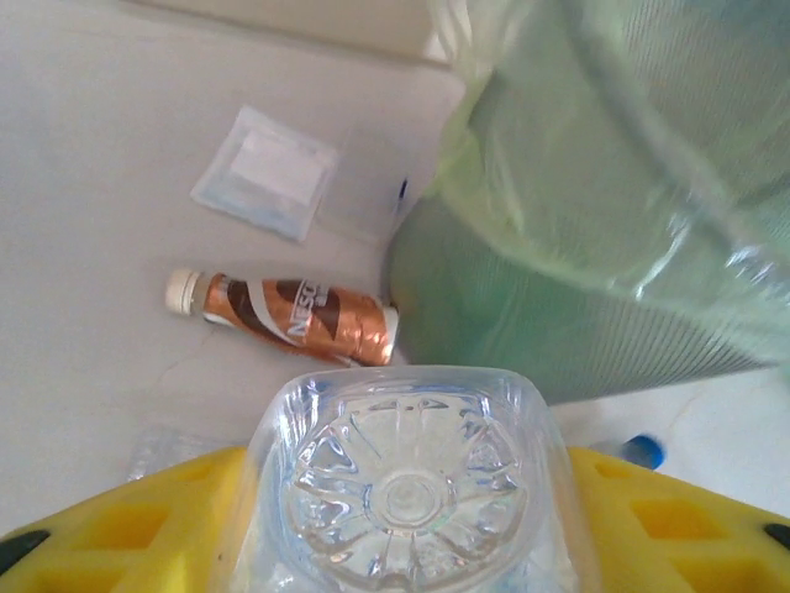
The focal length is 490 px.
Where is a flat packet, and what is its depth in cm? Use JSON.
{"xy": [266, 173], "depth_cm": 42.2}
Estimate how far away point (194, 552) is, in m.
0.07
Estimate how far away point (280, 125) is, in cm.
44.7
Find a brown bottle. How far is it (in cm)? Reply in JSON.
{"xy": [290, 319], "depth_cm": 33.2}
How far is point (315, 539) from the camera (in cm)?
8.7
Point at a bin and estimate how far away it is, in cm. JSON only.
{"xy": [617, 222], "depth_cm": 18.1}
